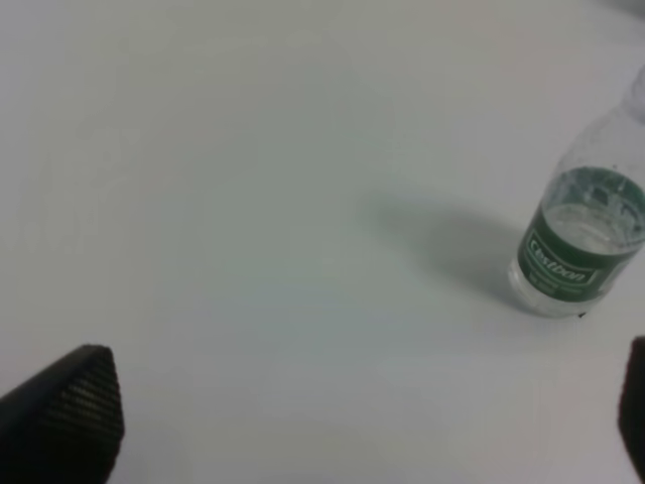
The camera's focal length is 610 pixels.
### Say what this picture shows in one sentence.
A clear plastic bottle with a green Cestbon label stands on a plain pale surface, with dark gripper fingers at the lower edges of the view.

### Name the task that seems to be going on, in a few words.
Possibly reaching for a water bottle

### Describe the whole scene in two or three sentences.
A mostly empty, pale whitish surface fills the view, with a transparent green-labelled bottle standing at the right and partly cut off by the edge. The bottle casts a soft shadow to its left. Two black gripper fingers poke in at the lower left and lower right.

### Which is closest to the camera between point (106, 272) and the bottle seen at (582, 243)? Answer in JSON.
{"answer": "bottle seen at (582, 243)"}

